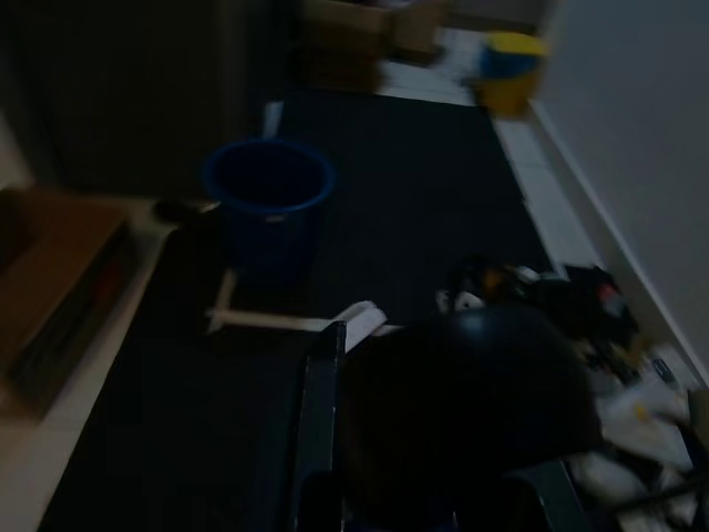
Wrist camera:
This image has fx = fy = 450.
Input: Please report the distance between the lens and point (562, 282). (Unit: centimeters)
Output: Approximately 98.5 centimeters.
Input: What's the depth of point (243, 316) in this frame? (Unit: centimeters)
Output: Approximately 92.7 centimeters.
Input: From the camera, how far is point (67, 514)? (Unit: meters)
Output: Approximately 0.653 meters.
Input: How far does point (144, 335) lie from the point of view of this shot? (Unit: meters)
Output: Approximately 0.869 meters.
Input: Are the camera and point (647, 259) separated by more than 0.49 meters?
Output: Yep.
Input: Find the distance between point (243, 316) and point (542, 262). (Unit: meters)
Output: Approximately 0.757 meters.
